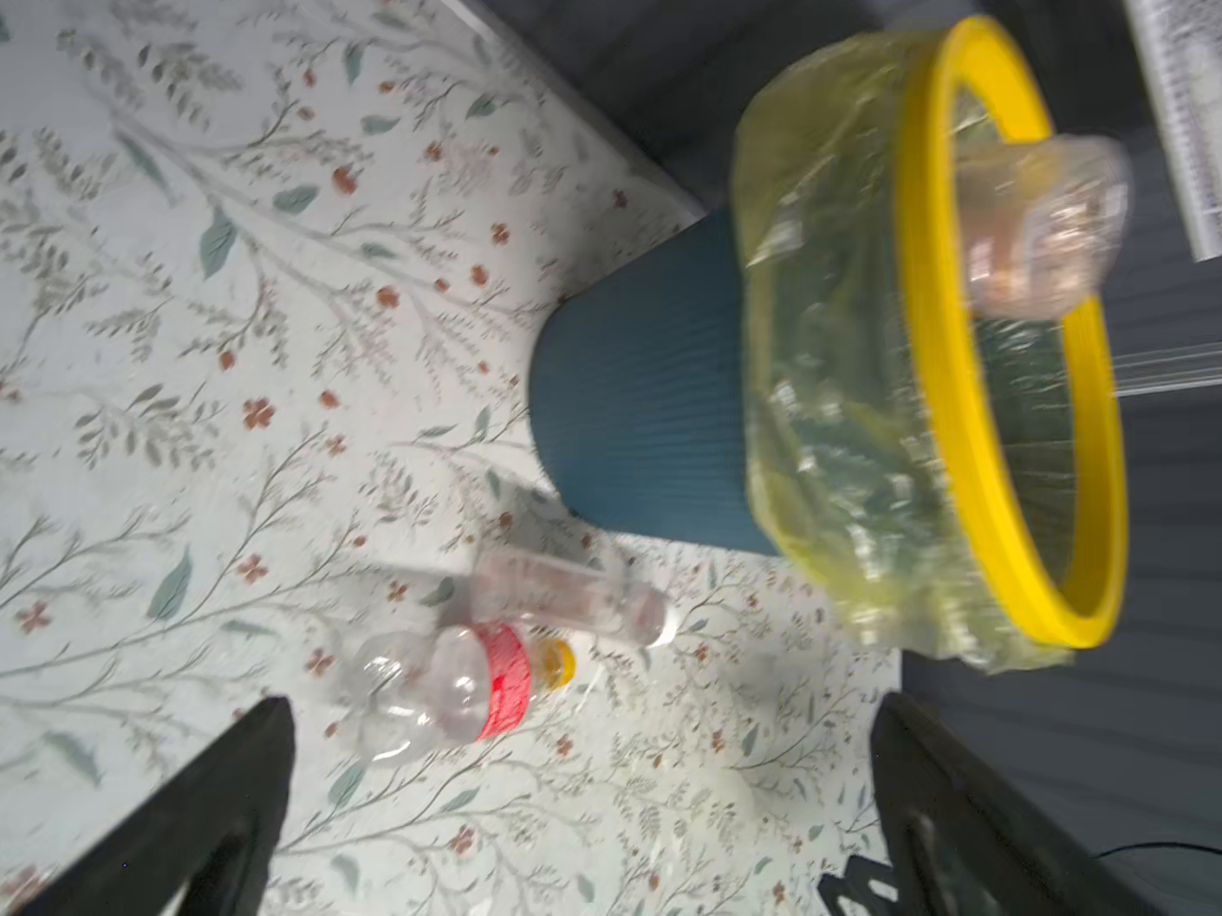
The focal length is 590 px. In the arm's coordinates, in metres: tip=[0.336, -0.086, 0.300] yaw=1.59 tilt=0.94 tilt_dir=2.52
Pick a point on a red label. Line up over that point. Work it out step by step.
Red label: pixel (506, 658)
Spot straight below the gripper: (230, 609)
Error right in the image ≈ 0.139 m
Error up in the image ≈ -0.032 m
Image right, in the arm's axes = (cos(yaw), sin(yaw)) = (cos(1.59), sin(1.59)) = (-0.019, 1.000)
Image up, in the arm's axes = (-sin(yaw), cos(yaw)) = (-1.000, -0.019)
Move = error right × image right + error up × image up = 0.139 × (-0.019, 1.000) + (-0.032) × (-1.000, -0.019) = (0.029, 0.140) m
Goal = tip + move = (0.336, -0.086) + (0.029, 0.140) = (0.365, 0.054) m
Distance to move = √(0.029² + 0.140²) = 0.143 m
Lined up to begin with (within 0.02 m)? 0.143 ≥ 0.02, so no
